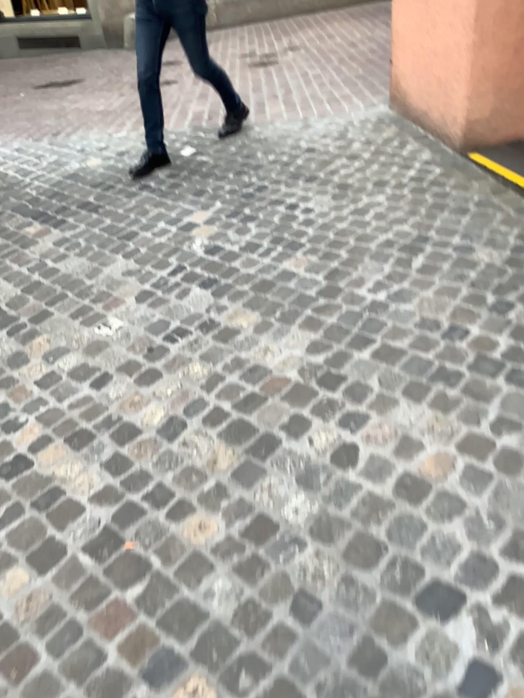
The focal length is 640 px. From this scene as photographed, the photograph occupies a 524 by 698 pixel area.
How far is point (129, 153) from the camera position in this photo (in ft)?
12.8

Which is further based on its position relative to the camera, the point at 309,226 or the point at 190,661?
the point at 309,226

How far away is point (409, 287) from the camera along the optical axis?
7.79 ft

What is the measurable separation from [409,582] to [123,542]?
73cm

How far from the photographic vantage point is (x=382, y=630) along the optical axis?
1399 mm

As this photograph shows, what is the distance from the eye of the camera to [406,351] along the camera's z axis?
210cm

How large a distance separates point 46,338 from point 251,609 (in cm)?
145

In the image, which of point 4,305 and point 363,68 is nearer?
point 4,305

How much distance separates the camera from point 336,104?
4086 mm

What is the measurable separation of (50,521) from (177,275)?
4.04ft

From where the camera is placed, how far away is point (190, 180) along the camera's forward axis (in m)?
3.43

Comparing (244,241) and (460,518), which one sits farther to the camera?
(244,241)

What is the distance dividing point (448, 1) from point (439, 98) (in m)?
0.46

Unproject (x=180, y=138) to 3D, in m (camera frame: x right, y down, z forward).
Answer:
(-0.50, -1.30, 3.97)

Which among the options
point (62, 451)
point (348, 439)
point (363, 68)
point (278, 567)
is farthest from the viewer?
point (363, 68)

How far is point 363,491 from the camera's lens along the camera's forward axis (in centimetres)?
170

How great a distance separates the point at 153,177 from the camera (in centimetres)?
353

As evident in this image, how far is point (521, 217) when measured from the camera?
265 centimetres

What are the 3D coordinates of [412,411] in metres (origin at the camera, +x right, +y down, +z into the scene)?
(0.44, 0.19, 1.89)

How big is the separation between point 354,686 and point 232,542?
460 millimetres

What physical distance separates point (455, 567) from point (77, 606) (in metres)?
0.90

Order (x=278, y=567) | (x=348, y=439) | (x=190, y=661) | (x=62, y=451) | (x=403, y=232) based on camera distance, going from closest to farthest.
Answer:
1. (x=190, y=661)
2. (x=278, y=567)
3. (x=348, y=439)
4. (x=62, y=451)
5. (x=403, y=232)

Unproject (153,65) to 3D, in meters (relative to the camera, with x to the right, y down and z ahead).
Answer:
(-0.62, -1.63, 3.71)
